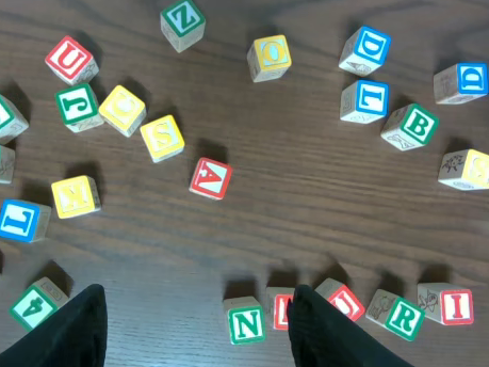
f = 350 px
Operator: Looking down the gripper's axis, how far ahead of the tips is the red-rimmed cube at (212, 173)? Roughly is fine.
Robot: around 20 cm
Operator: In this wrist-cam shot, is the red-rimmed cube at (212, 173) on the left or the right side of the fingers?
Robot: right
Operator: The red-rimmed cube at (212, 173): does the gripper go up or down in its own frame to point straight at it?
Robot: down
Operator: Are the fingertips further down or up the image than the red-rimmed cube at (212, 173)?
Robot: down
